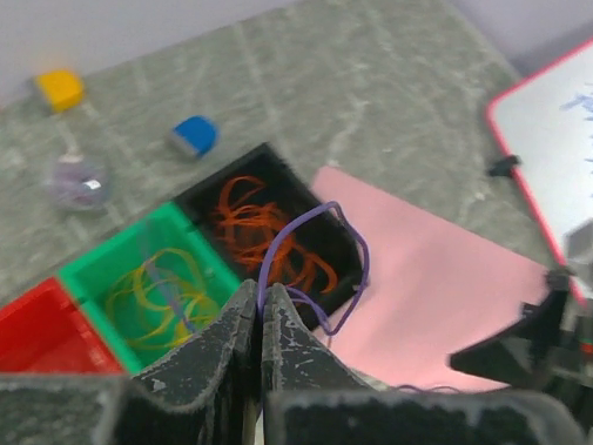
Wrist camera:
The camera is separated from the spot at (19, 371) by 46.1 cm.
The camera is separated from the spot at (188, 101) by 63.2 cm.
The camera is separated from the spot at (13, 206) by 53.0 cm.
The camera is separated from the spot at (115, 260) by 46.7 cm.
